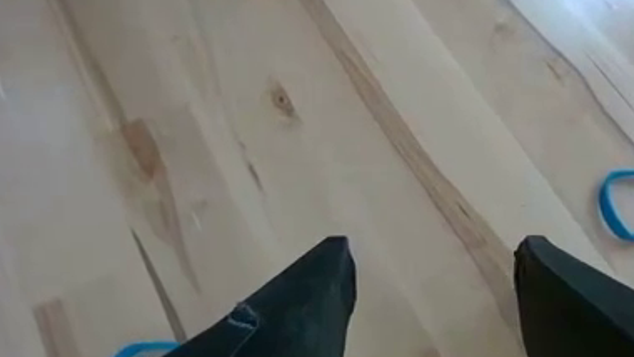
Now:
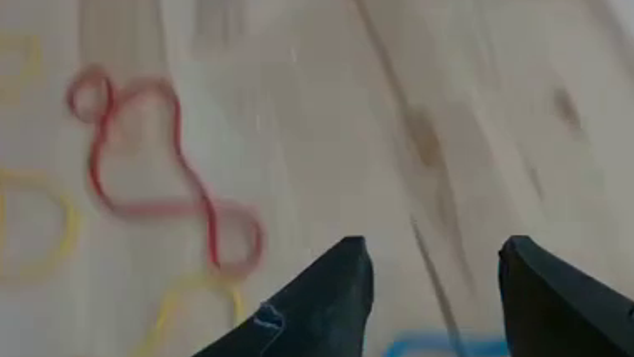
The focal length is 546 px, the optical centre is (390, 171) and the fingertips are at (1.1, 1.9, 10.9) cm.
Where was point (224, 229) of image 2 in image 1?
out of view
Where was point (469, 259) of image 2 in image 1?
[193, 266]
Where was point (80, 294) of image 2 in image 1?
out of view
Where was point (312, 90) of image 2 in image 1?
[21, 118]
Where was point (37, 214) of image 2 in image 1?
out of view
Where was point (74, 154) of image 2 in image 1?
out of view
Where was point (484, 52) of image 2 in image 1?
[202, 56]
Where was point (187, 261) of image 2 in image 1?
out of view
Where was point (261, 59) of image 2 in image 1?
out of view
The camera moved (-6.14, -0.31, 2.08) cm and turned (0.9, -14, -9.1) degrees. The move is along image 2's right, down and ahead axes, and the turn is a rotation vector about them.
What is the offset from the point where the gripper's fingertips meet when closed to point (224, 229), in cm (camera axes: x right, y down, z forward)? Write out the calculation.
In image 1: out of view, so can't triangulate
Depth: about 22.5 cm
Right of the camera = (x - centre x) * depth / focal length = (224 - 390) * 22.5 / 546 = -6.8 cm
Down from the camera = (y - centre y) * depth / focal length = (229 - 171) * 22.5 / 546 = 2.4 cm
From the fingertips = (right, down, depth) - fingertips = (-6.8, 2.4, 22.5) - (1.1, 1.9, 10.9) = (-7.9, 0.5, 11.6) cm
Between the fingers? no
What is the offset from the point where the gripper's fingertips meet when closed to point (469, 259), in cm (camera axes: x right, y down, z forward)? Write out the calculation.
In image 1: (193, 266)
Lens distortion: small
Corrected for the turn = (193, 266) rotated by (-0.9, 14, 9.1) degrees = (321, 249)
Shift in x = 321 - 469 = -148 px
Pixels from centre = 321 - 390 = -69 px
Depth = (focal length * move right - pixels from centre * move ahead) / shift = (546 * (-6.14) - (-69) * 2.08) / (-148) = (-3352.44 - (-143.52)) / (-148) = -3208.92 / (-148) = 21.7 cm
Right of the camera = (x - centre x) * depth / focal length = (469 - 390) * 21.7 / 546 = 3.1 cm
Down from the camera = (y - centre y) * depth / focal length = (259 - 171) * 21.7 / 546 = 3.5 cm
From the fingertips = (right, down, depth) - fingertips = (3.1, 3.5, 21.7) - (1.1, 1.9, 10.9) = (2.0, 1.6, 10.8) cm
Between the fingers? no
